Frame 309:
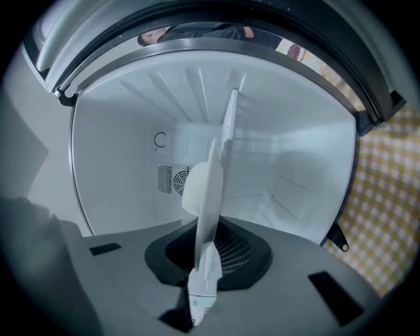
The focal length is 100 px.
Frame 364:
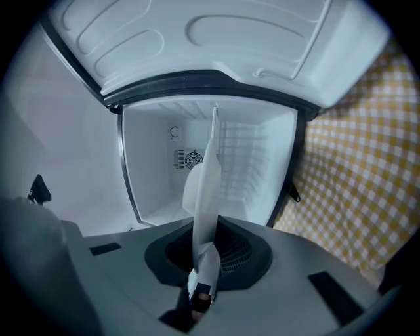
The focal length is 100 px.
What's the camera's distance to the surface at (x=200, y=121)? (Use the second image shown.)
The depth of the surface at (x=200, y=121) is 0.366 meters.
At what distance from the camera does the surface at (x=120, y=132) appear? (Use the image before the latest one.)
Looking through the camera, the surface at (x=120, y=132) is about 0.166 meters away.
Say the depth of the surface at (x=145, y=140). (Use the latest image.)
The surface at (x=145, y=140) is at a depth of 0.287 meters.
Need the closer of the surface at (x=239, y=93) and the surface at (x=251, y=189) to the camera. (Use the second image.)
Depth-wise, of the surface at (x=239, y=93) and the surface at (x=251, y=189), the nearer is the surface at (x=239, y=93).
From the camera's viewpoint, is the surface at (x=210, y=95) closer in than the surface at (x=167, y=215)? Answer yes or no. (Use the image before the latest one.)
yes
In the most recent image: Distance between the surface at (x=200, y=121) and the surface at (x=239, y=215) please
Measured point to point, the surface at (x=200, y=121) and the surface at (x=239, y=215) are 0.400 meters apart.
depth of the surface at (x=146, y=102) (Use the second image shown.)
The surface at (x=146, y=102) lies at roughly 0.178 meters from the camera.
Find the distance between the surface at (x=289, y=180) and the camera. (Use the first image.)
The camera is separated from the surface at (x=289, y=180) by 0.193 meters.
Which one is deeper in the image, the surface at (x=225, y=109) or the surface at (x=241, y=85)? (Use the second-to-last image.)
Between the surface at (x=225, y=109) and the surface at (x=241, y=85), the one that lies farther from the camera is the surface at (x=225, y=109).
